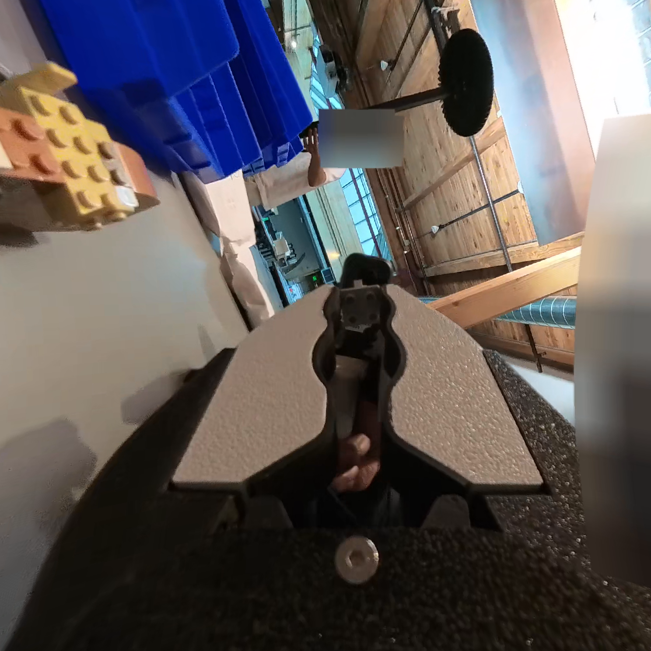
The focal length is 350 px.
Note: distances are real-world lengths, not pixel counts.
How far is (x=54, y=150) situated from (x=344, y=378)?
0.655ft

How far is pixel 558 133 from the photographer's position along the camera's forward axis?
2.047 m

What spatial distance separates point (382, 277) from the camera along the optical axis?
312 millimetres

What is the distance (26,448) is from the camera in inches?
4.18

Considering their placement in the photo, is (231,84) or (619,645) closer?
(619,645)

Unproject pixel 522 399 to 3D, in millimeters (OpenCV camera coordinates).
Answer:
(45, 17, 75)

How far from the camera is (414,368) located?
0.282 feet

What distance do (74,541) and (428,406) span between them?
6.5cm

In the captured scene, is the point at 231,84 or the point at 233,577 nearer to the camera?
the point at 233,577

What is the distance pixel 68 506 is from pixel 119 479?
0.062m

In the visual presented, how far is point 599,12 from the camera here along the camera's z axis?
1.460 m

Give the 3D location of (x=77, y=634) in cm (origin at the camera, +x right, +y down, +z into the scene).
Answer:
(-2.9, 3.7, 4.7)

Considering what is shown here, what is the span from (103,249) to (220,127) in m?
0.299

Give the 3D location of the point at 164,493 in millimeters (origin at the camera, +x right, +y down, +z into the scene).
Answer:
(-27, 29, 65)

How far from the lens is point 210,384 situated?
0.086 metres

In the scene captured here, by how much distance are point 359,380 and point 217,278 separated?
0.844 ft

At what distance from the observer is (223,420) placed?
0.077 metres

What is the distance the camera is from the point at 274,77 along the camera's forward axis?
0.588 m

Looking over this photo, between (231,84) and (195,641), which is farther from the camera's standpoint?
(231,84)

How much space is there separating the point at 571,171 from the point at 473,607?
2.745m

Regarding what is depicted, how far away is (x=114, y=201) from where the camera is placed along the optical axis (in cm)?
11.1
